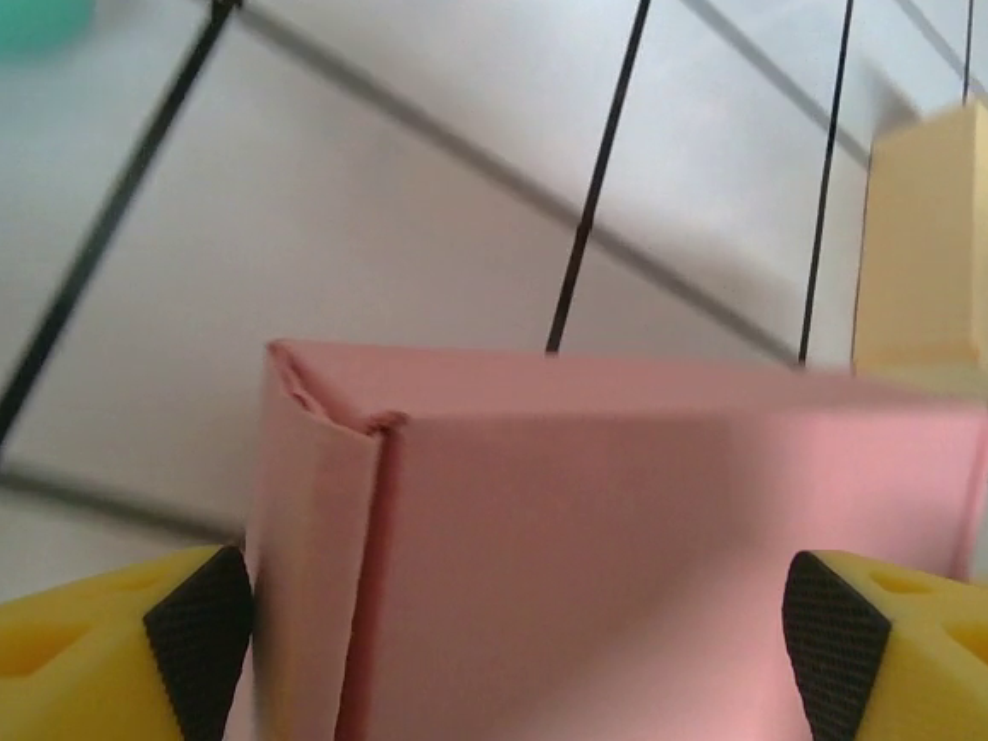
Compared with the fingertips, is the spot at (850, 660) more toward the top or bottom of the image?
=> bottom
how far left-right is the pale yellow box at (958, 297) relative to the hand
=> 14.7 centimetres to the right
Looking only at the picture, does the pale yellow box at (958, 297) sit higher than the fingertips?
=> yes
